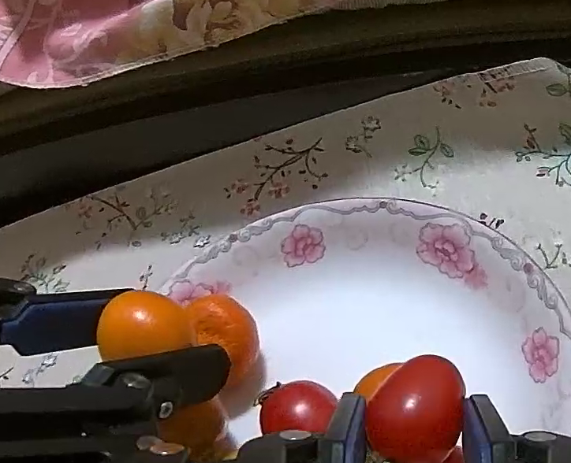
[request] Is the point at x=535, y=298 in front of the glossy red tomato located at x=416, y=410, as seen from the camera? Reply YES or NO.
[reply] NO
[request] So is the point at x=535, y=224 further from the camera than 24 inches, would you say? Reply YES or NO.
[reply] NO
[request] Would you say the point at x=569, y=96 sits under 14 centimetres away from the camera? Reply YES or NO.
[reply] NO
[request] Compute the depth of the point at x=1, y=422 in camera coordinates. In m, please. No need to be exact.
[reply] Close to 0.11 metres.
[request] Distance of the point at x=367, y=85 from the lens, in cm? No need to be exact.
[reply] Roughly 30 centimetres from the viewpoint.
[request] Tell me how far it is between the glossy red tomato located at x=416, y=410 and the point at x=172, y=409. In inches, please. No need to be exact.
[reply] Around 3 inches, point to point.
